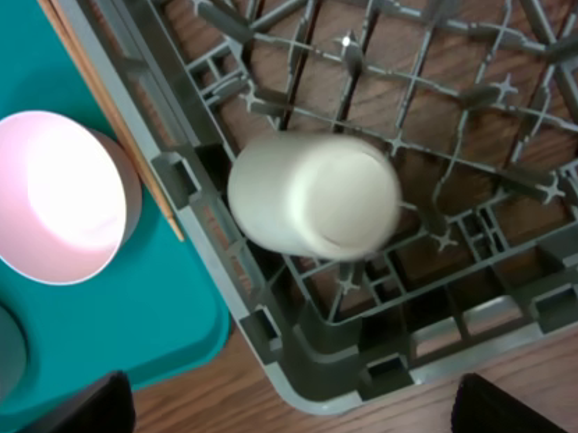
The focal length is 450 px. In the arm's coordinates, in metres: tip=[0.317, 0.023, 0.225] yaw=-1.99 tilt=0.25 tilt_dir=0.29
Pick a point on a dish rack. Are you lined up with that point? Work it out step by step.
Dish rack: pixel (543, 103)
Where the gripper would land: (347, 204)
Gap right in the picture ~ 0.114 m
Gap up in the picture ~ 0.067 m
Picture right, in the arm's axes = (cos(yaw), sin(yaw)) = (cos(-1.99), sin(-1.99)) = (-0.407, -0.913)
Picture up, in the arm's axes = (-sin(yaw), cos(yaw)) = (0.913, -0.407)
Move = gap right * picture right + gap up * picture up = 0.114 * (-0.407, -0.913) + 0.067 * (0.913, -0.407) = (0.015, -0.131) m
Target = tip + move = (0.317, 0.023) + (0.015, -0.131) = (0.332, -0.108) m
Length of the move = sqrt(0.015**2 + (-0.131)**2) = 0.132 m
Lined up (within 0.02 m)? 0.132 >= 0.02, so no
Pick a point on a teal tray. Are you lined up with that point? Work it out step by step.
Teal tray: pixel (138, 322)
Where the gripper would land: (347, 204)
Gap right in the picture ~ -0.168 m
Gap up in the picture ~ -0.104 m
Picture right, in the arm's axes = (cos(yaw), sin(yaw)) = (cos(-1.99), sin(-1.99)) = (-0.407, -0.913)
Picture up, in the arm's axes = (-sin(yaw), cos(yaw)) = (0.913, -0.407)
Move = gap right * picture right + gap up * picture up = -0.168 * (-0.407, -0.913) + (-0.104) * (0.913, -0.407) = (-0.027, 0.196) m
Target = tip + move = (0.317, 0.023) + (-0.027, 0.196) = (0.290, 0.219) m
Length of the move = sqrt((-0.027)**2 + 0.196**2) = 0.198 m
Lined up (within 0.02 m)? 0.198 >= 0.02, so no
